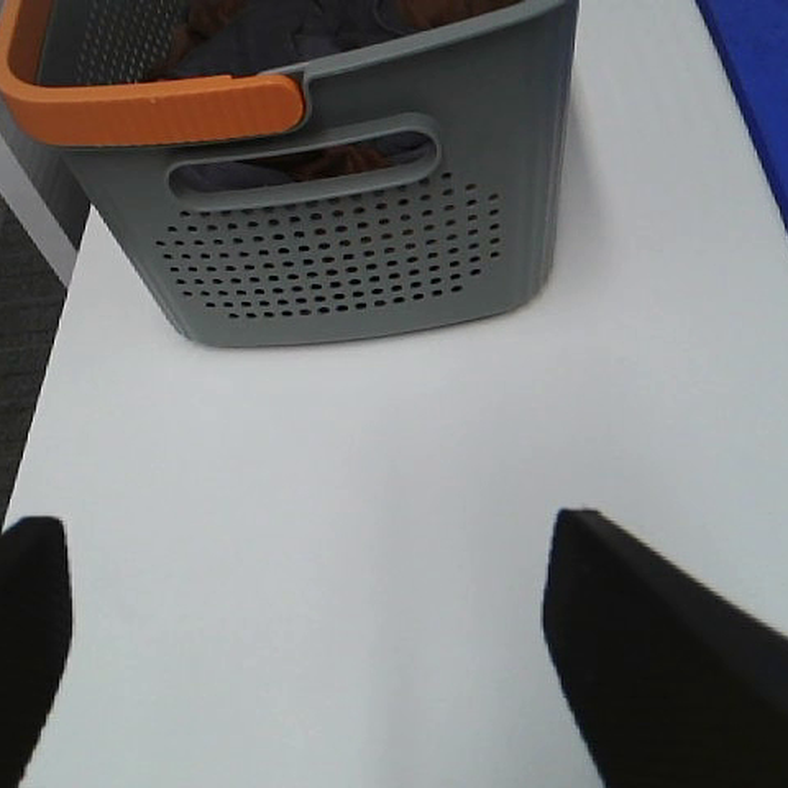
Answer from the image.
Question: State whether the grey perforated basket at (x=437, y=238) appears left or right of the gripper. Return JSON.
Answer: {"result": "right"}

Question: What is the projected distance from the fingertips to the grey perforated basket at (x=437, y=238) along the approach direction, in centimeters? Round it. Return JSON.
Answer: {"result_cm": 29}

